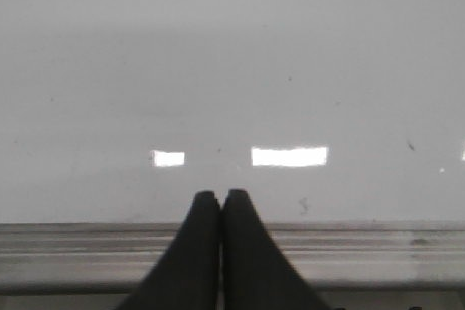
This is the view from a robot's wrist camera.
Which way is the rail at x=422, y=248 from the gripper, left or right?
I'd say right.

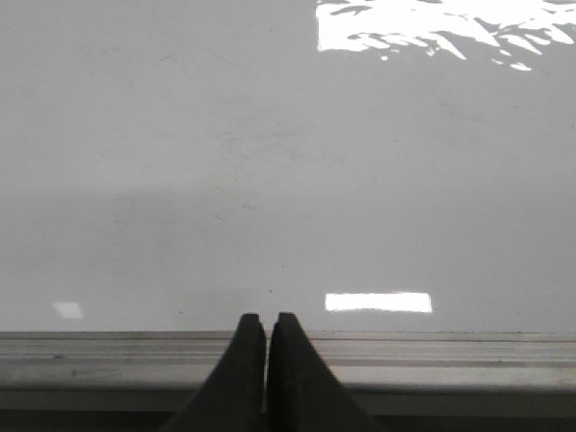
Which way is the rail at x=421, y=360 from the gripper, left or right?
I'd say right.

